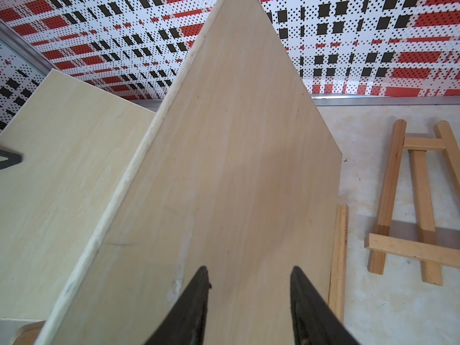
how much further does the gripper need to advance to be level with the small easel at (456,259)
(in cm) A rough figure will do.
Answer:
Still 12 centimeters.
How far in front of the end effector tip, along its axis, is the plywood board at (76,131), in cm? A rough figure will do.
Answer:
17 centimeters or so.
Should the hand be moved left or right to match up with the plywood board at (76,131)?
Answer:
Left, as far as I can tell.
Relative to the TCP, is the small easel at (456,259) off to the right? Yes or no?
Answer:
yes
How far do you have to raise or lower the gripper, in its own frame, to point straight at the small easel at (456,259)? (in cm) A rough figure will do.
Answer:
It's 13 centimeters down.
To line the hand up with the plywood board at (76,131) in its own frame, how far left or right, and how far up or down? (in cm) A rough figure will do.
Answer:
Go 21 centimeters left and 2 centimeters up.
